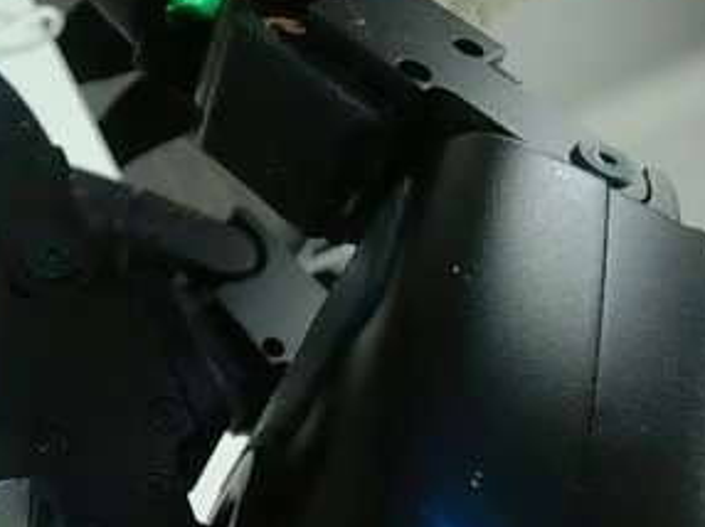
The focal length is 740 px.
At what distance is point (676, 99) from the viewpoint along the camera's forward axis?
336.7 centimetres

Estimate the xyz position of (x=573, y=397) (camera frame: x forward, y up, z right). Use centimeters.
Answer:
(6.5, -1.1, 1.8)

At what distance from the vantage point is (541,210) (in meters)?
0.076

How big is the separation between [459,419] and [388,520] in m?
0.010

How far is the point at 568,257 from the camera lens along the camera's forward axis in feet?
0.242

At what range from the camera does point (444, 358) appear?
6.3cm

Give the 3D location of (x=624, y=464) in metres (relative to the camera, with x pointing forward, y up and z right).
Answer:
(0.064, -0.016, 0.022)

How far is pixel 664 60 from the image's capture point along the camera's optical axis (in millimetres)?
3373

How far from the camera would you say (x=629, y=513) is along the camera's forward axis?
0.201ft

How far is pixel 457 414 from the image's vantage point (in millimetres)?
61

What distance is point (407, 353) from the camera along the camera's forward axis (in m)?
0.063

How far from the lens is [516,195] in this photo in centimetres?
7.6

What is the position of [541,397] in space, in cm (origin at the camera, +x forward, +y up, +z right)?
(6.4, -1.1, 1.5)
